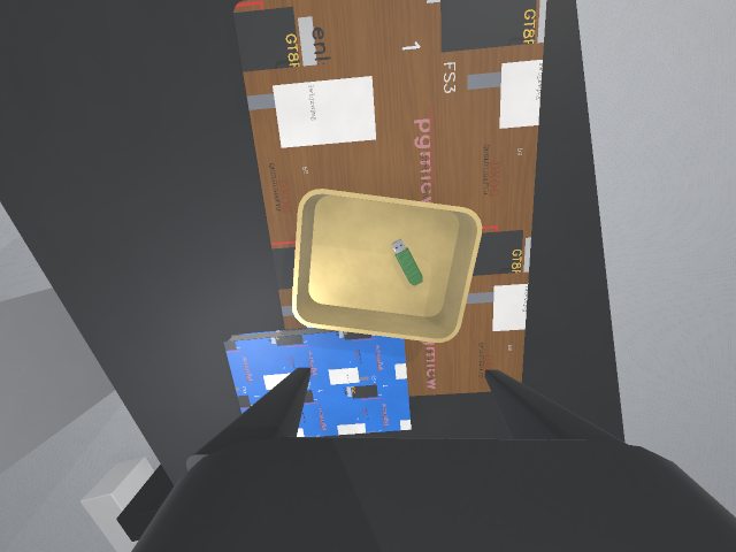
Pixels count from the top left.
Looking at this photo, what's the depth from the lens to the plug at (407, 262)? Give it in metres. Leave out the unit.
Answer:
0.308
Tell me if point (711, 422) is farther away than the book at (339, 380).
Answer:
yes
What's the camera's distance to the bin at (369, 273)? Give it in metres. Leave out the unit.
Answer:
0.321
